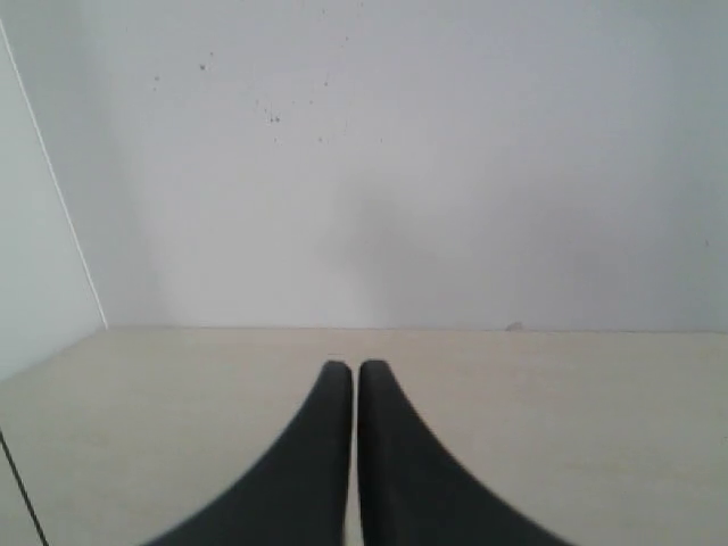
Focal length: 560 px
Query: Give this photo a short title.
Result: Gripper Over an Empty Surface
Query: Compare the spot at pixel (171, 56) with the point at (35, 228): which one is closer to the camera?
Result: The spot at pixel (171, 56)
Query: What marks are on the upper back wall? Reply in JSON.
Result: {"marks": "small dark specks"}
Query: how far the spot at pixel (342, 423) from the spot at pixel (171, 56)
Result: 31.2 in
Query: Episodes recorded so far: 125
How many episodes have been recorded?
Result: 125 episodes
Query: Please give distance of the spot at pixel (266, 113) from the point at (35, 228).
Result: 19.9 in
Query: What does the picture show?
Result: Dark gripper fingers point toward a bare beige surface with a speckled pale wall behind it.
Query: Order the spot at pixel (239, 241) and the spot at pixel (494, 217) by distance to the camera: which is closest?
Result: The spot at pixel (494, 217)
